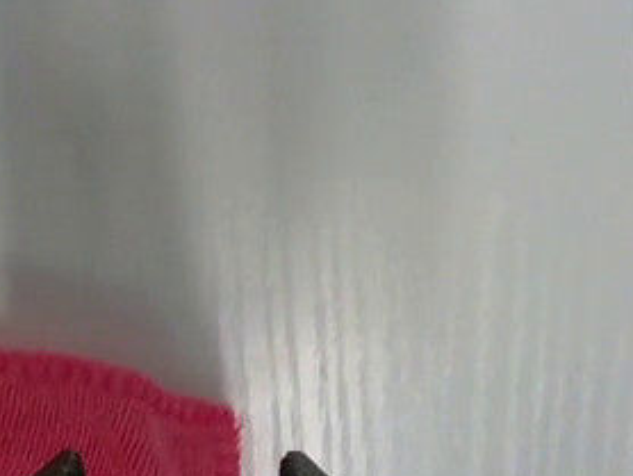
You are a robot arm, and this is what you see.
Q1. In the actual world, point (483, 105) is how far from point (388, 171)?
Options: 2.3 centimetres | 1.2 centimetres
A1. 2.3 centimetres

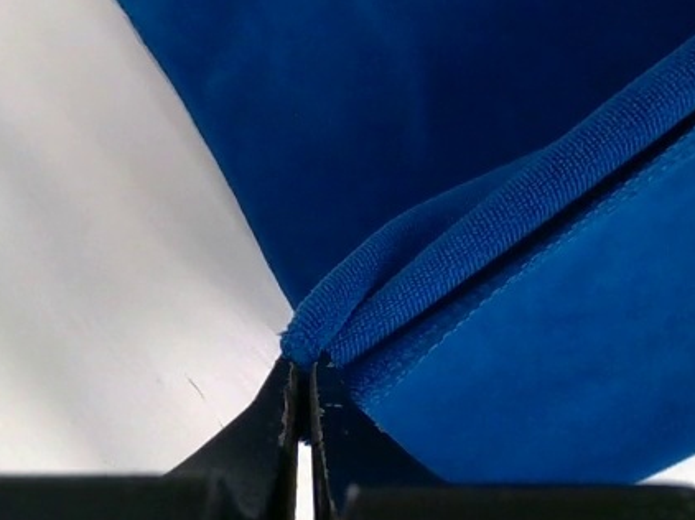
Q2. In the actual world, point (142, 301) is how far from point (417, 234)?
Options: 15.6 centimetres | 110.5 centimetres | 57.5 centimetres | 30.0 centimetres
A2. 15.6 centimetres

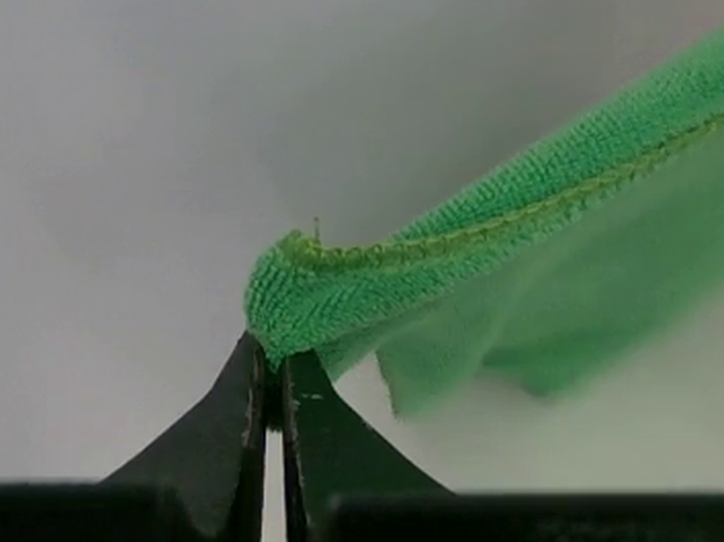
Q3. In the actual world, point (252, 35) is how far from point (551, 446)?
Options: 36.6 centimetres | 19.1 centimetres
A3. 36.6 centimetres

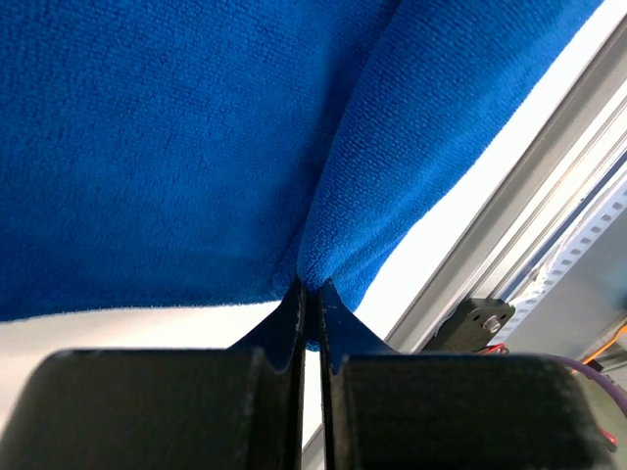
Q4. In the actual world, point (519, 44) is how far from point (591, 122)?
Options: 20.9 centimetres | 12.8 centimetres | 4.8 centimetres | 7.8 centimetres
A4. 12.8 centimetres

